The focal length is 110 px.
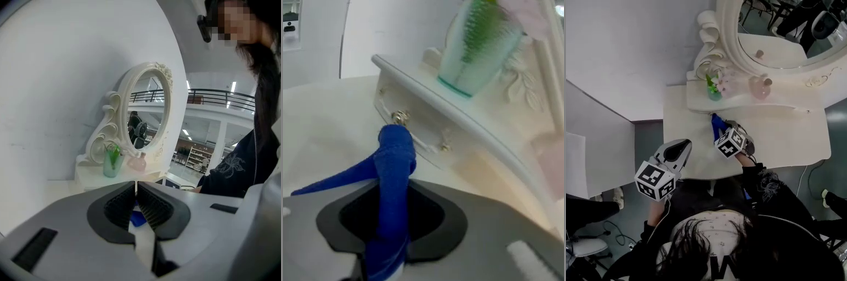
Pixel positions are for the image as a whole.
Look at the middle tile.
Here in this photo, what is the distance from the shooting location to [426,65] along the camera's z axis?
0.18 metres

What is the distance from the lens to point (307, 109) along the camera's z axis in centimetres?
11.0

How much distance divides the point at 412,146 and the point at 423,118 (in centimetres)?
3.7

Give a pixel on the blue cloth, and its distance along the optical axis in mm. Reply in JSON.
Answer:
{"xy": [395, 157], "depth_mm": 91}

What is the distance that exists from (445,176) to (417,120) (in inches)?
3.57

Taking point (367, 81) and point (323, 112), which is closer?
point (323, 112)

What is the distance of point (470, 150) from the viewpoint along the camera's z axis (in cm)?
12.7

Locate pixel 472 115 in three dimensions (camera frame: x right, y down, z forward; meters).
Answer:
(0.048, -0.023, 0.108)

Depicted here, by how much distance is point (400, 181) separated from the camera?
87 mm

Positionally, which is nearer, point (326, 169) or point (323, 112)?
point (326, 169)

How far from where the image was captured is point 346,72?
0.48m

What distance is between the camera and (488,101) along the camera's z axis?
16.4 cm

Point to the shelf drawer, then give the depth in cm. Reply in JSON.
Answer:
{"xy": [417, 126], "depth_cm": 13.5}

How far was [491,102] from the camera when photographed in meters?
0.17

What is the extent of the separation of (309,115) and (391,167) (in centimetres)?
15.5

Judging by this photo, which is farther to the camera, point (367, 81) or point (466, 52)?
point (367, 81)

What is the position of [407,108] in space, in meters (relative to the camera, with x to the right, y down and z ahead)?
(-0.018, -0.039, 0.130)

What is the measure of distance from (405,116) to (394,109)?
0.99 inches

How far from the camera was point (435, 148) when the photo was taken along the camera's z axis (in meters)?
0.14
